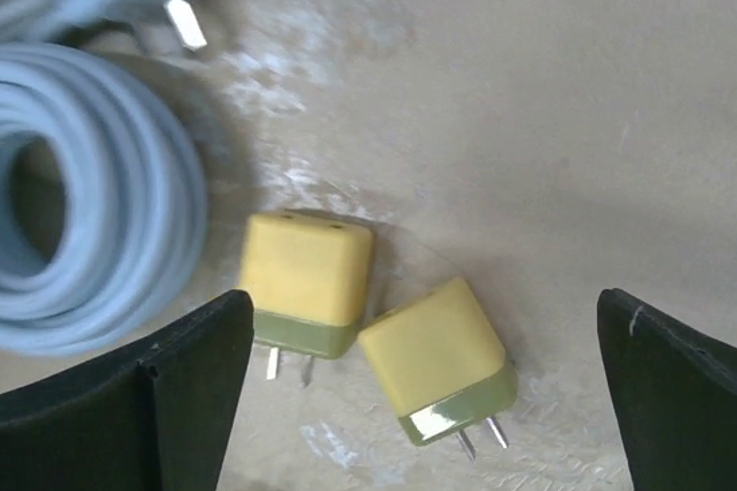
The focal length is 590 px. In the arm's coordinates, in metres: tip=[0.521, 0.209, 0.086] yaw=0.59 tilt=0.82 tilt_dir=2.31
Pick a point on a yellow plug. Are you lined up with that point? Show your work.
Yellow plug: at (433, 349)
Where the gripper would land if lowered vertically: (453, 267)
Error right in the image ≈ -0.003 m
Error up in the image ≈ -0.024 m
Image right, in the arm's axes = (cos(yaw), sin(yaw)) = (cos(0.59), sin(0.59)) = (0.831, 0.556)
Image up, in the arm's axes = (-sin(yaw), cos(yaw)) = (-0.556, 0.831)
Move = error right · image right + error up · image up = -0.003 · (0.831, 0.556) + (-0.024) · (-0.556, 0.831) = (0.011, -0.022) m
New position = tip + move = (0.521, 0.209) + (0.011, -0.022) = (0.532, 0.187) m
Length of the move = √(0.011² + (-0.022)²) = 0.025 m
Lined up (within 0.02 m)? 0.025 ≥ 0.02, so no
